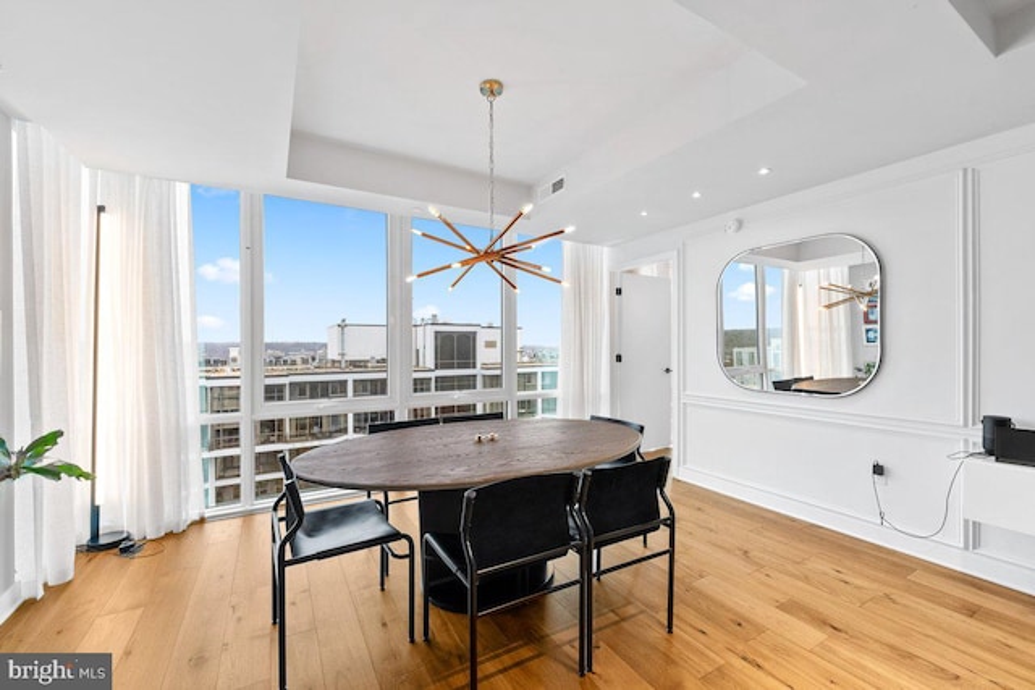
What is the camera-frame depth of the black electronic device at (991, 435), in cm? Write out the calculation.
Edge pixels: (992, 414), (992, 455)
Real size parallel to the image plane ≈ 21.7 cm
Size in the image = 455 − 414 = 41 px
Focal length ≈ 440 px
Distance = focal length × real size ÷ size in the image = 440 × 21.7 ÷ 41 = 232.9 cm
